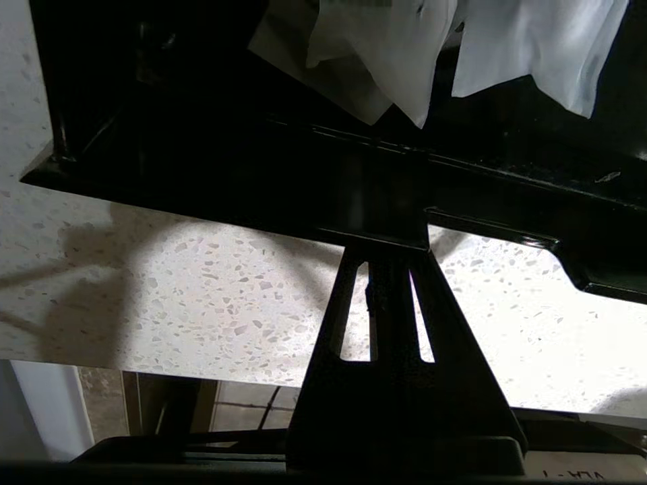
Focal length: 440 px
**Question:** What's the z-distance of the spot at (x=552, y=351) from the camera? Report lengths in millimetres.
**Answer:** 214 millimetres

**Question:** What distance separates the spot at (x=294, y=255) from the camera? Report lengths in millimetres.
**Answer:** 172 millimetres

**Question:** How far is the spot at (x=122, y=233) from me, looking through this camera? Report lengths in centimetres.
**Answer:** 16.4 centimetres

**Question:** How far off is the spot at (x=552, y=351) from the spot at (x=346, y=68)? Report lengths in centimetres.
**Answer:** 17.8 centimetres

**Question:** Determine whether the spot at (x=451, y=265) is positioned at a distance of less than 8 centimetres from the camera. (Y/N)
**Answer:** N

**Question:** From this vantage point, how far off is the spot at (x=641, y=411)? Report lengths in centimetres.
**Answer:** 25.3 centimetres

